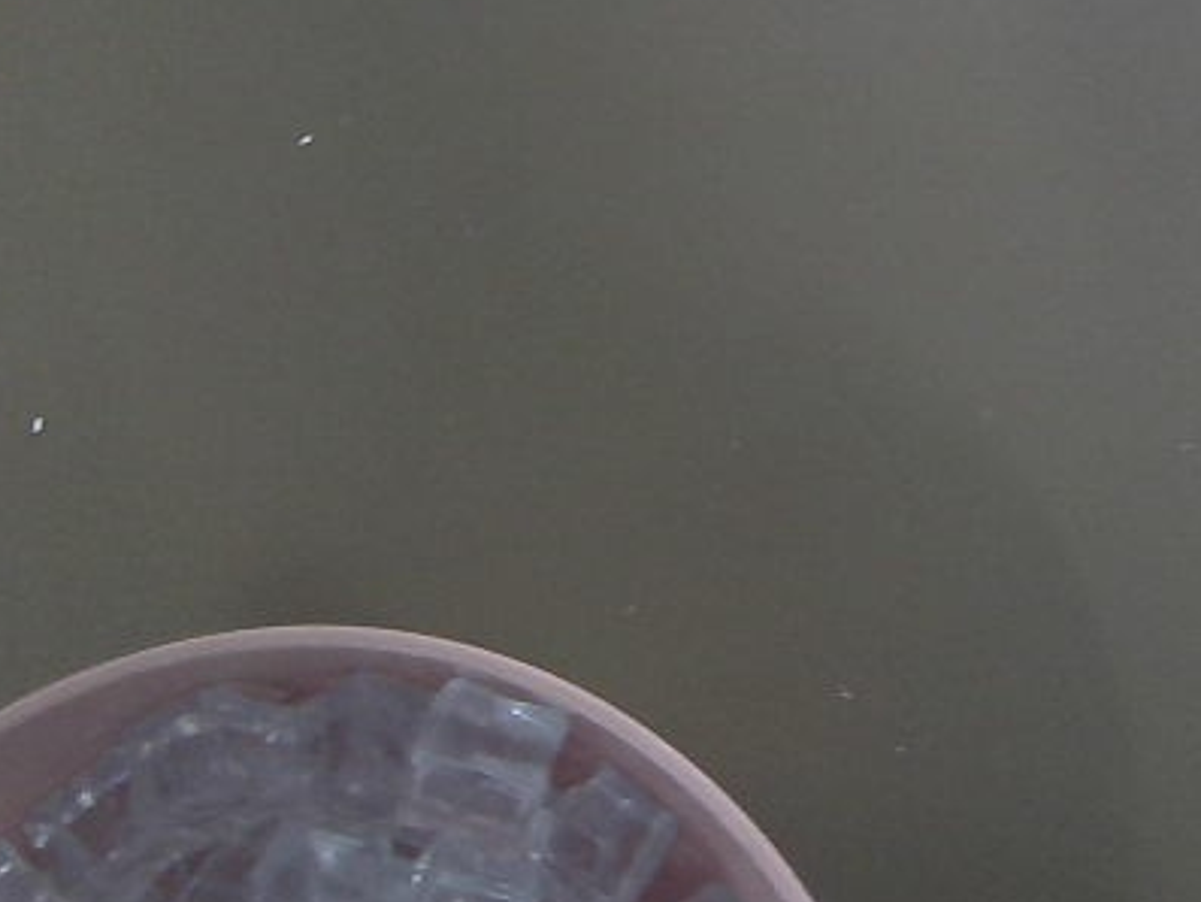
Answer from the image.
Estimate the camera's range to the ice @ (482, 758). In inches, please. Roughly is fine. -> 10
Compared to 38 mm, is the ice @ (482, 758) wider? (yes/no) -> no
